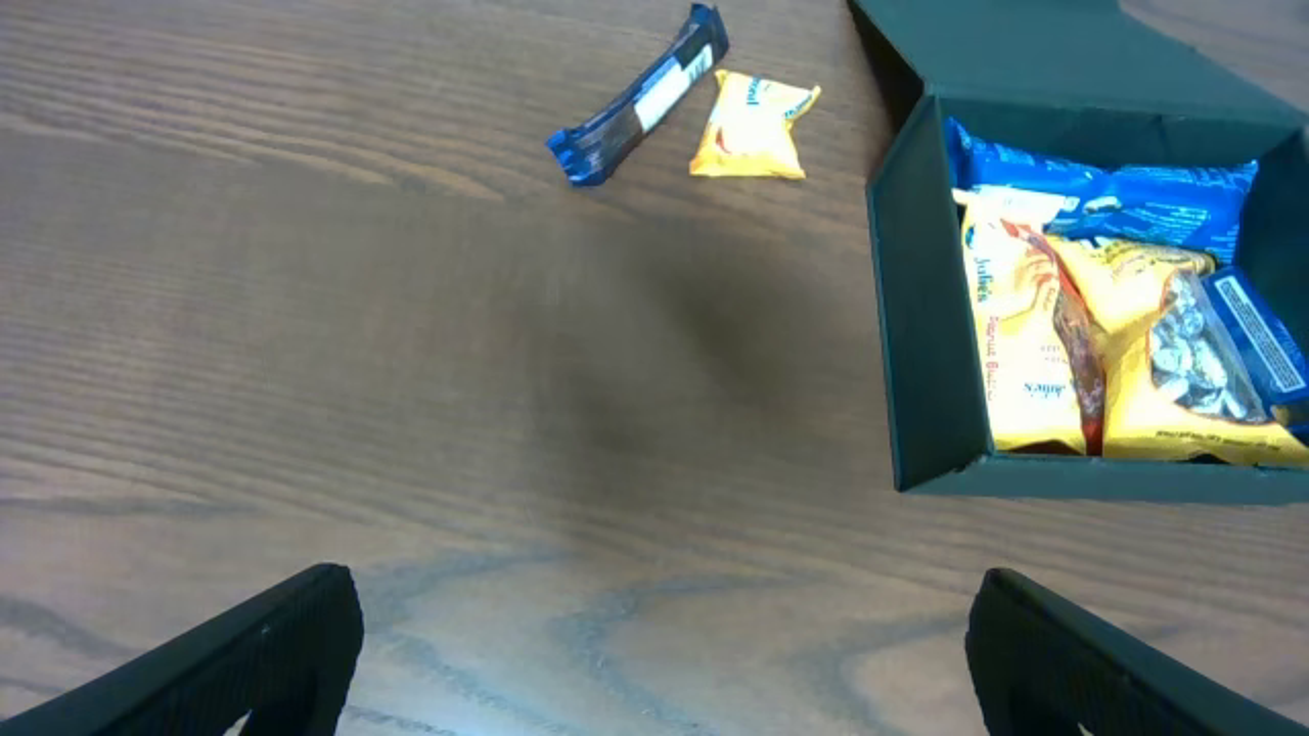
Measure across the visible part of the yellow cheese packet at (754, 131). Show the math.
Physical span: about 5.3 cm
Edge pixels: (747, 173), (763, 81)
Apparent span = sqrt((763 - 747)^2 + (173 - 81)^2) = 93 px
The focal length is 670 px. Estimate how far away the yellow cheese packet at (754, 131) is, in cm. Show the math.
Depth = focal length * physical span / apparent span = 670 * 5.3 / 93 = 38.2 cm
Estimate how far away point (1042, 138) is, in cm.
33.1
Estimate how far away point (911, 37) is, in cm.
36.1
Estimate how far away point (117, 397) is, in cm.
31.3
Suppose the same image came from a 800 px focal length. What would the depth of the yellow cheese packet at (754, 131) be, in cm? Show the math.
Depth = focal length * physical span / apparent span = 800 * 5.3 / 93 = 45.6 cm
